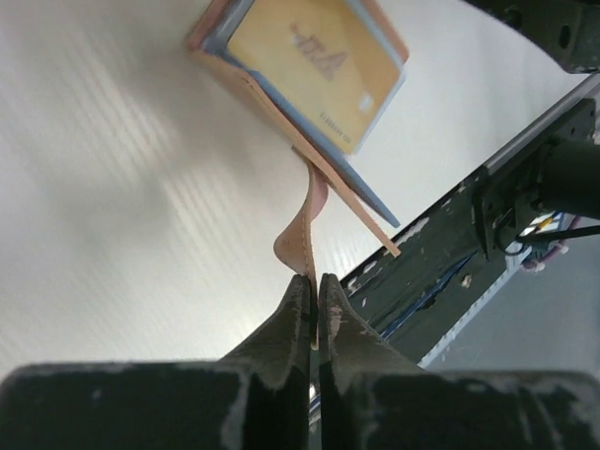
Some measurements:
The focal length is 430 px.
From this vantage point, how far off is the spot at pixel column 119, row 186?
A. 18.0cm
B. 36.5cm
A.
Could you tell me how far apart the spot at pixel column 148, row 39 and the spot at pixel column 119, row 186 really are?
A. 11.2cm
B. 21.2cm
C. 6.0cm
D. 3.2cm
C.
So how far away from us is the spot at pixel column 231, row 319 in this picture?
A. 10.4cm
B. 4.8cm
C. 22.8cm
C.
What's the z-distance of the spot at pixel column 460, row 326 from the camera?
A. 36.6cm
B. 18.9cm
A.
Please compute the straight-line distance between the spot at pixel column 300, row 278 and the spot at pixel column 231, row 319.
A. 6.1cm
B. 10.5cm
B.
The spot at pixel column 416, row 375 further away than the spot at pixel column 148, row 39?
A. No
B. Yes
A.
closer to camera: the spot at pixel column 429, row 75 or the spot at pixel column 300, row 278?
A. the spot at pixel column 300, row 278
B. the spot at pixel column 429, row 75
A.
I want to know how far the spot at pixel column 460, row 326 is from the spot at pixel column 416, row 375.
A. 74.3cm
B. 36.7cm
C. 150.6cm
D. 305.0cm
B.
